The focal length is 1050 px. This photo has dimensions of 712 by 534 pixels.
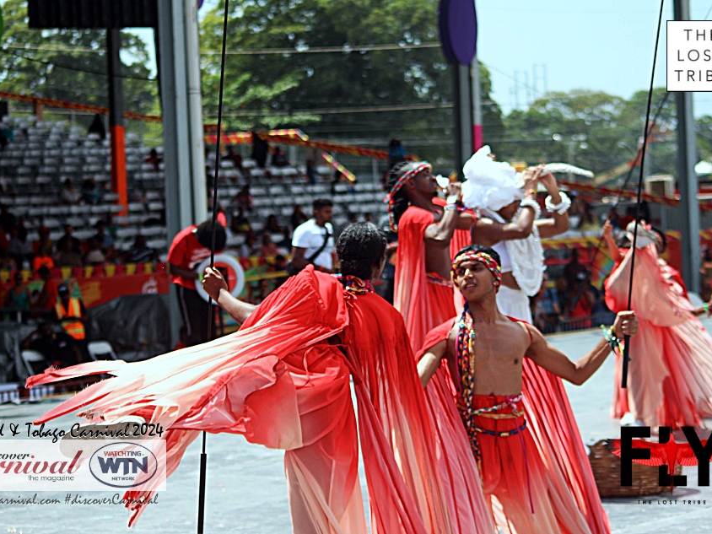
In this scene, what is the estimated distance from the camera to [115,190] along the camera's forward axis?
866 inches

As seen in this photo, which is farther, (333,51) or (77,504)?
(333,51)

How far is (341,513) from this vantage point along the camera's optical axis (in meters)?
3.80

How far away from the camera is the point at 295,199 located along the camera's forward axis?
24412 mm

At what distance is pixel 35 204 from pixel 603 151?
1523 inches

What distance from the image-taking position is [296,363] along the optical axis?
383 centimetres

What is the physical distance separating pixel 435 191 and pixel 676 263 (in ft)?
39.8

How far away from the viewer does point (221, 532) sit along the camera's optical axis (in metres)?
5.05

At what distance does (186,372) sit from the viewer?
12.0 ft

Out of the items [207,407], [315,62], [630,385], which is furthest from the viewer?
[315,62]

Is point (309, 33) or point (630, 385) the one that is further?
point (309, 33)

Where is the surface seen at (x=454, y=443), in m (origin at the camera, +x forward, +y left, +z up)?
(4.19, -0.39, -0.70)

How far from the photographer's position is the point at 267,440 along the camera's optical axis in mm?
3648

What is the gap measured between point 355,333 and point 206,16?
49.4 m

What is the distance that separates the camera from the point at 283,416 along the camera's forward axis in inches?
145

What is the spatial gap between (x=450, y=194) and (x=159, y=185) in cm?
1890

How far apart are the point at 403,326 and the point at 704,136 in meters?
53.1

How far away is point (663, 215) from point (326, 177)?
8.45 metres

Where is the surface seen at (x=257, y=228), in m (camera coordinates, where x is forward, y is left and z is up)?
(21.44, 2.00, 0.79)

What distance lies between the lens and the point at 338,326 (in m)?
3.92

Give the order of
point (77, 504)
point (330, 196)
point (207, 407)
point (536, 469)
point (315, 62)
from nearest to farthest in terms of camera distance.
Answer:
point (207, 407) → point (536, 469) → point (77, 504) → point (330, 196) → point (315, 62)

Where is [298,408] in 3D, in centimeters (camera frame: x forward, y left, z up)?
(374, 21, -50)

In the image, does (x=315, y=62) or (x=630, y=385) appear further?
(x=315, y=62)
